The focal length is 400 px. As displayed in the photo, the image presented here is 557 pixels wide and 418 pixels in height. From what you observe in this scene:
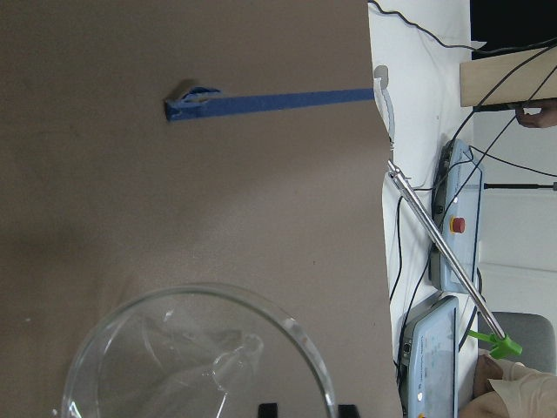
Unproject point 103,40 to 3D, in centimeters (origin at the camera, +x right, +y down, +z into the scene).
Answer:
(-7.8, -7.6, 17.9)

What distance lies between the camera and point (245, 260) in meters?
0.252

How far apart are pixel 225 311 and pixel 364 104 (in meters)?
0.217

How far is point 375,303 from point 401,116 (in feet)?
1.204

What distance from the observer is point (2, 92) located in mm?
151

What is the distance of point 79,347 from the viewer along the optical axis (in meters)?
0.175

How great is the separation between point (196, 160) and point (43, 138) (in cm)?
7.6

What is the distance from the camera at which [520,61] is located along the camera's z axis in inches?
30.76

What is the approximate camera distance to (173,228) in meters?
0.211

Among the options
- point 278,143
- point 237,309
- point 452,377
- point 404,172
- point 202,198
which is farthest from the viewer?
point 452,377

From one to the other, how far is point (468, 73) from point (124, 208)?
85.7cm

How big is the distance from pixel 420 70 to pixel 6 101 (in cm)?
67.0

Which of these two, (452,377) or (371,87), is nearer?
(371,87)

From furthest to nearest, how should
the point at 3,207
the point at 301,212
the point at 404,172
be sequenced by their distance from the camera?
the point at 404,172 → the point at 301,212 → the point at 3,207

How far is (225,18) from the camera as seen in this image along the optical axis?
9.12 inches

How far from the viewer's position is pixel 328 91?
1.022ft

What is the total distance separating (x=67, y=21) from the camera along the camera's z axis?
167 millimetres

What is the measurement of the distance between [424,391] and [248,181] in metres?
0.631

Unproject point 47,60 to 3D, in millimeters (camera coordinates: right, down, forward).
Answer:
(-93, -61, 162)

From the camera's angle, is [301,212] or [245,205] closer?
[245,205]

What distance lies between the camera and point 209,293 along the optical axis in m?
0.225

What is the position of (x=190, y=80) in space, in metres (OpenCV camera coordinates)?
(-0.047, -0.069, 0.215)

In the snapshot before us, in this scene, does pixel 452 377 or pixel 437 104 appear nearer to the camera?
pixel 437 104
